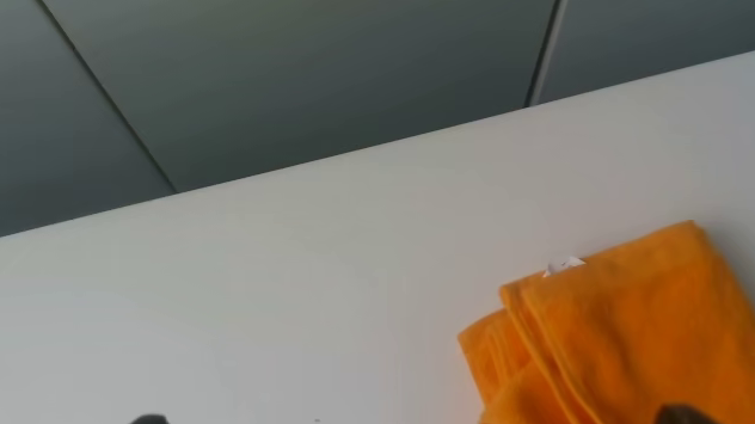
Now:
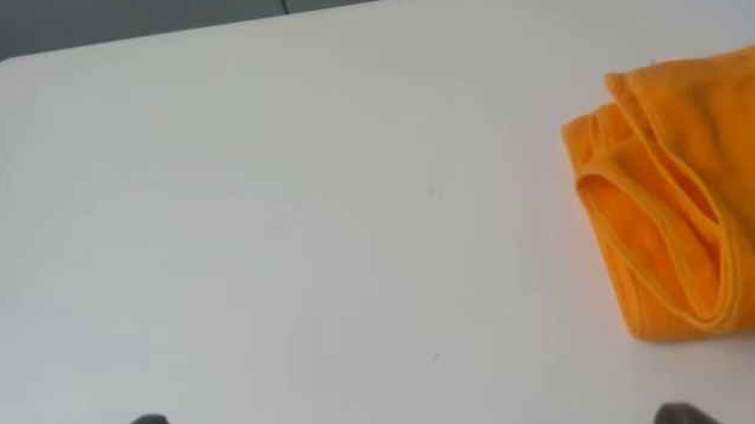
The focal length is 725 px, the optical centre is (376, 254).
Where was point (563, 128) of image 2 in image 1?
[459, 335]
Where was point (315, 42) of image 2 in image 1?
[169, 239]
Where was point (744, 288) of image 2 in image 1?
out of view
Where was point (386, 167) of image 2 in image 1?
[264, 398]
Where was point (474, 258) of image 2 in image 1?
out of view
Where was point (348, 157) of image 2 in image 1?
[218, 388]
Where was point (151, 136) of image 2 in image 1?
out of view
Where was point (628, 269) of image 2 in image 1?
out of view
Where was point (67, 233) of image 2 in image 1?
out of view
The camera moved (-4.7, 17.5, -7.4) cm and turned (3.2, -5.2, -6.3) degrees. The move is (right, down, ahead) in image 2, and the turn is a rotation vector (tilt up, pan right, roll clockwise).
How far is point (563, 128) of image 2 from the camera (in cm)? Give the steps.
In image 1: (459, 335)
Lens distortion: small
With the camera's turn undone = (459, 335) rotated by (-3.2, 5.2, 6.3) degrees = (515, 390)
Disparity in y = 390 − 128 = 262 px
Pixels from centre = 390 − 254 = 136 px
Depth = (focal length × move down − pixels from centre × move ahead) / disparity = (725 × 17.5 − 136 × (-7.4)) / 262 = (12687.5 − (-1006.4)) / 262 = 13693.9 / 262 = 52.3 cm
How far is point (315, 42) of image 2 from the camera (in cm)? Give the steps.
In image 1: (169, 239)
Lens distortion: small
With the camera's turn undone = (169, 239) rotated by (-3.2, 5.2, 6.3) degrees = (239, 261)
Disparity in y = 261 − 42 = 219 px
Pixels from centre = 261 − 254 = 7 px
Depth = (focal length × move down − pixels from centre × move ahead) / disparity = (725 × 17.5 − 7 × (-7.4)) / 219 = (12687.5 − (-51.8)) / 219 = 12739.3 / 219 = 58.2 cm
